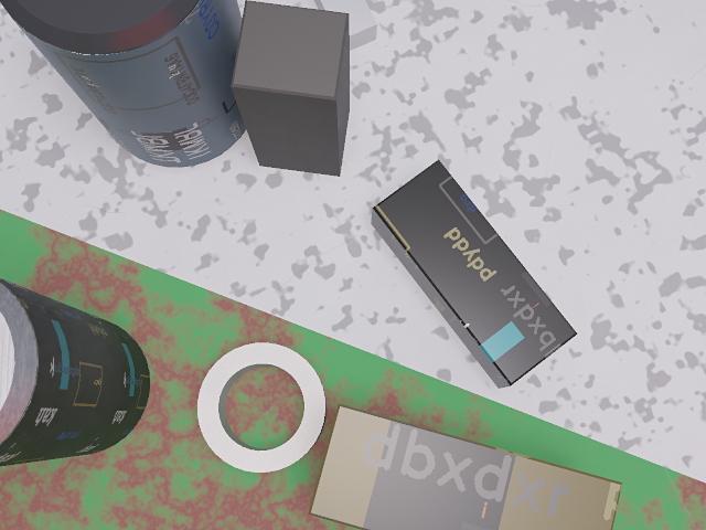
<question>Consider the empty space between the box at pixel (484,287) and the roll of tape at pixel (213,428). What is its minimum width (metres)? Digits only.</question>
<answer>0.053</answer>
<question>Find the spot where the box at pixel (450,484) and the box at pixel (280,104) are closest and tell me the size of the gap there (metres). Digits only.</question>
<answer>0.093</answer>
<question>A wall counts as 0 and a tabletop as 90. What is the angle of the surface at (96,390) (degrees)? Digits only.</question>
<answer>0</answer>
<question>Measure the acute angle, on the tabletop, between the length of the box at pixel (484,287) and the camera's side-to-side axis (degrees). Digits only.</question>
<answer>53</answer>
